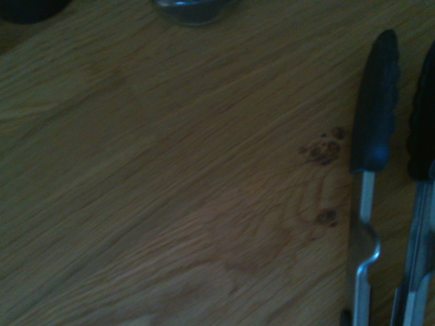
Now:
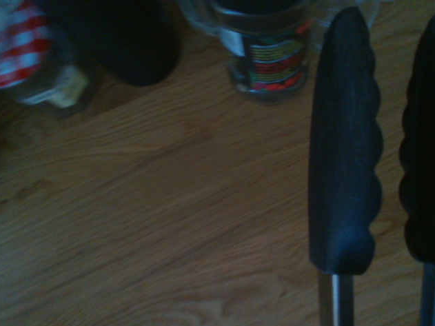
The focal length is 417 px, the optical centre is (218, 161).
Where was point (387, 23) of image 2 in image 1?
out of view
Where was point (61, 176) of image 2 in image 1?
out of view
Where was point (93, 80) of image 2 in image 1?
out of view
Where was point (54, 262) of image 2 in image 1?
out of view
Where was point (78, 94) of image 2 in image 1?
out of view
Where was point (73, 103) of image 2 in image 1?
out of view
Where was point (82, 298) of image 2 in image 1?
out of view
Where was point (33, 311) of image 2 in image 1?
out of view
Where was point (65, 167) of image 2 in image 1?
out of view
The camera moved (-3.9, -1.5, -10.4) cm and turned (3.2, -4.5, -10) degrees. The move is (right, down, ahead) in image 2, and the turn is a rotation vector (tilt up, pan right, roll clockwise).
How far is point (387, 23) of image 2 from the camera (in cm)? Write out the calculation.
In image 1: out of view, so can't triangulate
Depth by eye ~ 38.8 cm
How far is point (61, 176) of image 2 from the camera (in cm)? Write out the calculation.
In image 1: out of view, so can't triangulate
Depth by eye ~ 38.4 cm
